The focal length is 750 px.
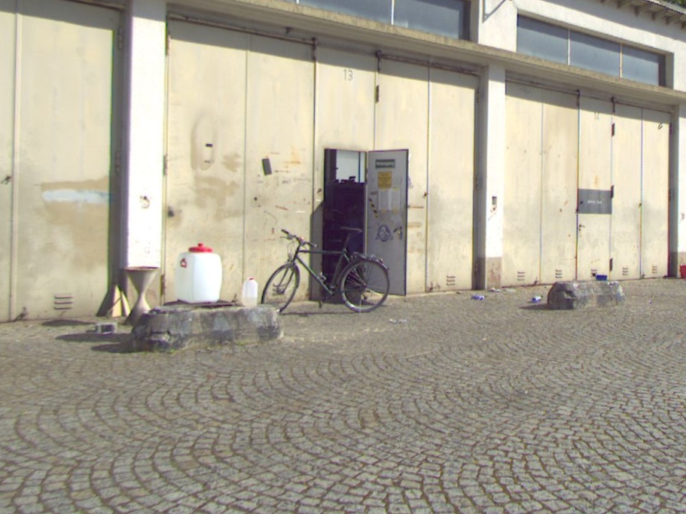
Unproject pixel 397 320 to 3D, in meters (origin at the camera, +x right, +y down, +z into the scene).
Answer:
(0.67, 0.75, 9.17)

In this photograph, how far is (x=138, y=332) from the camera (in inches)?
279

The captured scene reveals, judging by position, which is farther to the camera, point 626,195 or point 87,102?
point 626,195

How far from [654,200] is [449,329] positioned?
29.5 ft

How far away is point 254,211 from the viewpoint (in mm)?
10186

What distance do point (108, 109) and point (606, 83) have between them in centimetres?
960

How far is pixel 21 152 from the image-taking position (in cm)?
854

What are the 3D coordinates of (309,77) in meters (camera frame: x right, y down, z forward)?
(-0.46, -2.44, 10.52)

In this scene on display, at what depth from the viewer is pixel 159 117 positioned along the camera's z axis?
30.3ft

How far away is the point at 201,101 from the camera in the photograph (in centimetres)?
966

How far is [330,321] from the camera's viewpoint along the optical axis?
9.13 meters

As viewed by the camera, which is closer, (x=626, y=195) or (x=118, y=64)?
(x=118, y=64)

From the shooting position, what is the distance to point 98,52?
8935 millimetres

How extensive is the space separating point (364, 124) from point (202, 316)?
4829 millimetres

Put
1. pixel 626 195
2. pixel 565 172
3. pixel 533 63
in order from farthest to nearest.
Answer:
pixel 626 195, pixel 565 172, pixel 533 63

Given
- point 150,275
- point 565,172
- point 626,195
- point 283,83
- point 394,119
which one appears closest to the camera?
point 150,275

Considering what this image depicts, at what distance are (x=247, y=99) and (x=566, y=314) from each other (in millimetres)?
5068

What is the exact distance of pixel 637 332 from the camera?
27.7 ft

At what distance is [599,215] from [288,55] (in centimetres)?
739

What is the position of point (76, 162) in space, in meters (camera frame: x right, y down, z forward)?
(-3.06, -1.05, 8.90)

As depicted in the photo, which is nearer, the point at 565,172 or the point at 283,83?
the point at 283,83

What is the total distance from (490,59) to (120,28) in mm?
6130

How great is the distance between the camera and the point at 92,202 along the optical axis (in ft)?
29.5
